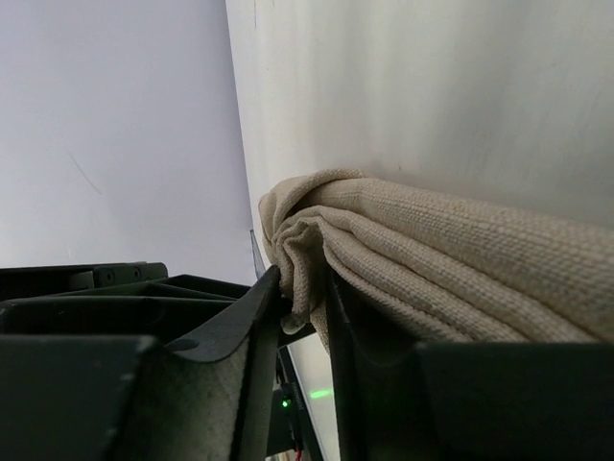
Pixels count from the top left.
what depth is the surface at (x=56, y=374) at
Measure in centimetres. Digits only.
3.2
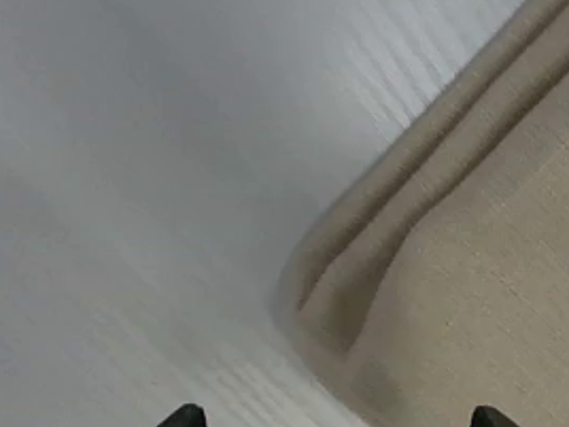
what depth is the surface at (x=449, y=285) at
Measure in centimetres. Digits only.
19.3
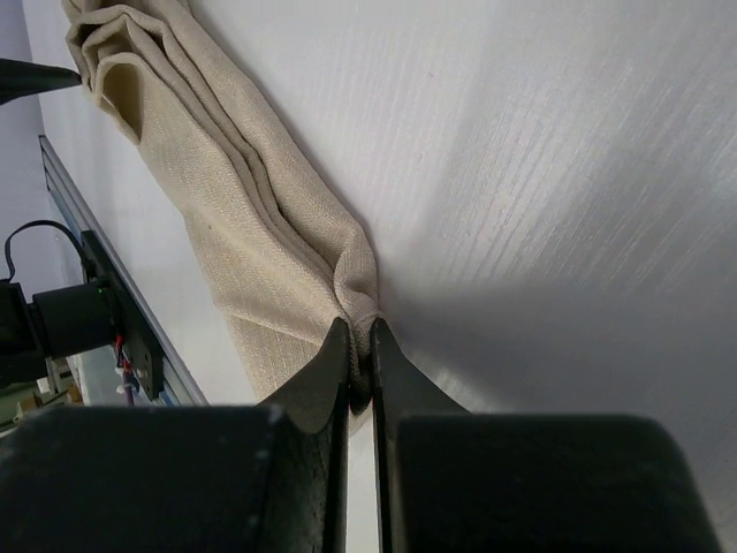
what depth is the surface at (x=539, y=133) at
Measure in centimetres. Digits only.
10.1
